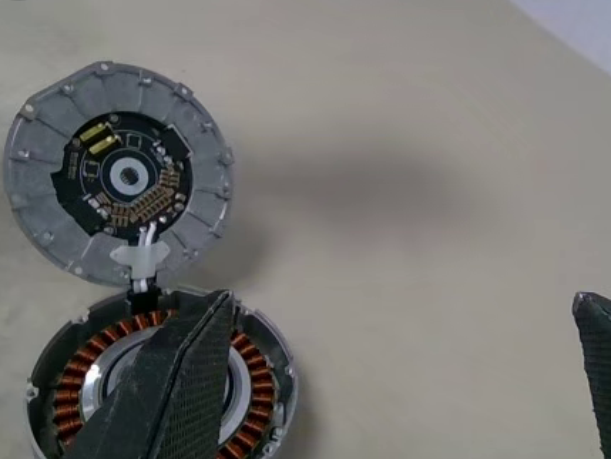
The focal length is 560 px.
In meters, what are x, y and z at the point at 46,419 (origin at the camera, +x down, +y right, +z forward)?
(0.060, -0.081, 0.183)

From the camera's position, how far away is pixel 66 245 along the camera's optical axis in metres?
0.207

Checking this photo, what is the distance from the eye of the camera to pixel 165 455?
0.233 ft

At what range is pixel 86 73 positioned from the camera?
0.701 feet

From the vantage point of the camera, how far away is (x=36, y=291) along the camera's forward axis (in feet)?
0.820

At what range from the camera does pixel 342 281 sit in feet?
0.924

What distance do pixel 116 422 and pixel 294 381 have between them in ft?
0.437

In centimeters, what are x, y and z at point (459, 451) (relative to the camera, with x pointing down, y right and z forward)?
(8.7, 6.0, 21.7)

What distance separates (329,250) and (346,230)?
0.83 inches

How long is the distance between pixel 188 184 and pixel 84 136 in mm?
45

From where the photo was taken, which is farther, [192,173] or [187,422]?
[192,173]

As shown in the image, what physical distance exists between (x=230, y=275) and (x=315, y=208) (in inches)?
2.88

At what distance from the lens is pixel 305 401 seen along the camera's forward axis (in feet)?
0.745

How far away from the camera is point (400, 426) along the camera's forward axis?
22.3 cm

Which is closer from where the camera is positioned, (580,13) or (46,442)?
(46,442)

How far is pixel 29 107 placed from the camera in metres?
0.203

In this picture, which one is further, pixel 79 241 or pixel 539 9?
pixel 539 9

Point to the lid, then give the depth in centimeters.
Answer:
[120,184], 22.4 centimeters
